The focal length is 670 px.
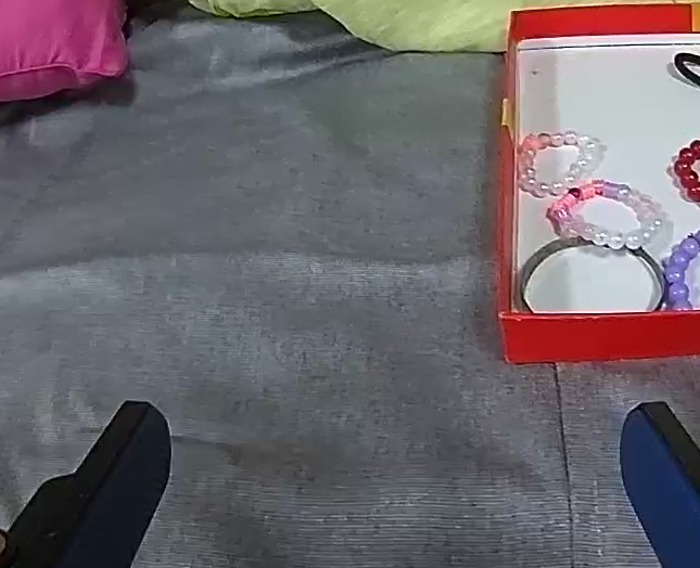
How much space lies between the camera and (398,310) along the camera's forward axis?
0.297 m

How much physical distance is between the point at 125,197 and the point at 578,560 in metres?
0.348

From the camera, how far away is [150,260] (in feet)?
1.170

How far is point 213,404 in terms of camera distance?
280 millimetres

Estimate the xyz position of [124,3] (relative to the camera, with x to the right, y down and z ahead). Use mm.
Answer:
(-202, -242, 525)

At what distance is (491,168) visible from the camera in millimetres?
354

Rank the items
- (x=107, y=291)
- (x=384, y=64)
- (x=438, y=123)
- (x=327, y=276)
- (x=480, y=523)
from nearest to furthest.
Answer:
(x=480, y=523) < (x=327, y=276) < (x=107, y=291) < (x=438, y=123) < (x=384, y=64)

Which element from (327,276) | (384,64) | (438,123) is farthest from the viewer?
(384,64)

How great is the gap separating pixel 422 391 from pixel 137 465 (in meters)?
0.172

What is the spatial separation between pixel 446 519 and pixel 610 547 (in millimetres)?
57

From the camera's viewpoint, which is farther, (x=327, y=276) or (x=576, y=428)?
(x=327, y=276)

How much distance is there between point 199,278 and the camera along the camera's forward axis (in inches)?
13.35

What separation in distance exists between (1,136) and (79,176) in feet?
0.546

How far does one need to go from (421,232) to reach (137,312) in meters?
0.151

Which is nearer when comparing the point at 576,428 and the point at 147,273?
the point at 576,428

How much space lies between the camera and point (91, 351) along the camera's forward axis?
31.9 cm

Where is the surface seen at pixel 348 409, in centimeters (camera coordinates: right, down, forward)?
(-0.1, 5.0, 26.3)

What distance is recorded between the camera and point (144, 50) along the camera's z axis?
54.4 cm

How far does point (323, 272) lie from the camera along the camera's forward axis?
0.324m

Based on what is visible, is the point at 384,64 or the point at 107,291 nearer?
the point at 107,291

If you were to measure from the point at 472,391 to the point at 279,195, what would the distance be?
0.578 feet

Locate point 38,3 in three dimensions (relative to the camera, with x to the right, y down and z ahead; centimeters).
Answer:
(-26.1, -22.5, 47.3)

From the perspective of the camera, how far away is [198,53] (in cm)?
53.3
